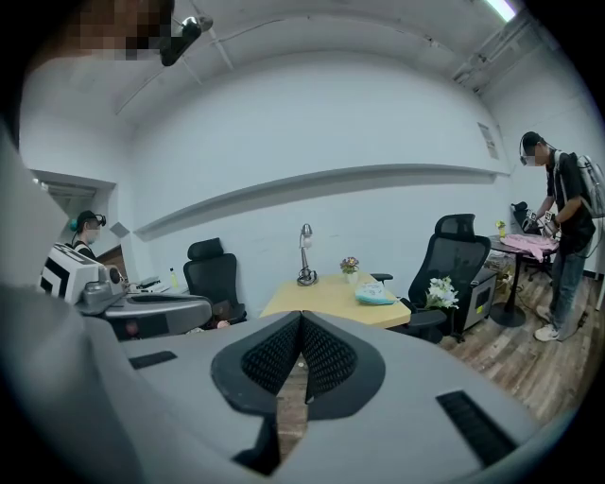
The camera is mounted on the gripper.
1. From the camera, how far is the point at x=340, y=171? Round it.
1.06m
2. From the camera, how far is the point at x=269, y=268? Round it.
1.23m
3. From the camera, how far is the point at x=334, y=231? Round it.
1.19m
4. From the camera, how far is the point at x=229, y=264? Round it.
1.17m
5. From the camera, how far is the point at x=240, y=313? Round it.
0.86m
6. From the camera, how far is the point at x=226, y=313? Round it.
1.00m
